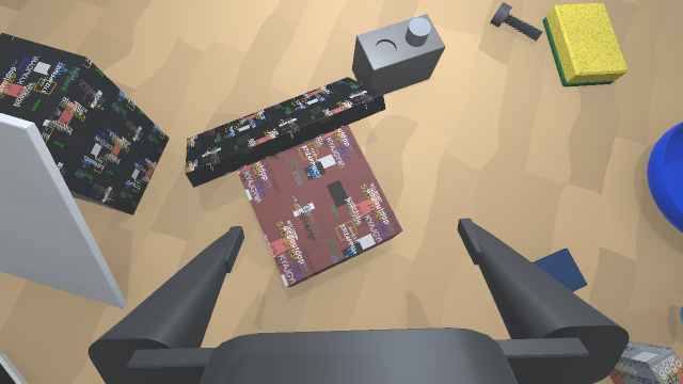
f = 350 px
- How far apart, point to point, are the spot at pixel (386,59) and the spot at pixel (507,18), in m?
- 0.171 meters
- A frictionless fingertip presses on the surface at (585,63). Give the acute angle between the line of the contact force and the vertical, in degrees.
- 0°
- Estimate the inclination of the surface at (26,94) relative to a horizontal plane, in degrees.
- 0°
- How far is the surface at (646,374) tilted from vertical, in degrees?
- 0°
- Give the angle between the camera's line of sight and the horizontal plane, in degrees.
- 74°
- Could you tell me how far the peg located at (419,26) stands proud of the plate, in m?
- 0.015 meters
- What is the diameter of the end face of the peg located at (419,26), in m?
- 0.020 meters
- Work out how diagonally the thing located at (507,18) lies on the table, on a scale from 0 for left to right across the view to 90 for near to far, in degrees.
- 34°
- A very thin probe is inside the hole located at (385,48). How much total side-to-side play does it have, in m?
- 0.020 meters
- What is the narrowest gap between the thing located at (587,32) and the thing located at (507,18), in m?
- 0.015 meters
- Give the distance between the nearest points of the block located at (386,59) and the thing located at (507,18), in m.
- 0.093 meters
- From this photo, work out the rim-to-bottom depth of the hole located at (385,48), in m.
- 0.003 meters
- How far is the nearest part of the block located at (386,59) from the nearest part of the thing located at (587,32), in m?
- 0.145 meters
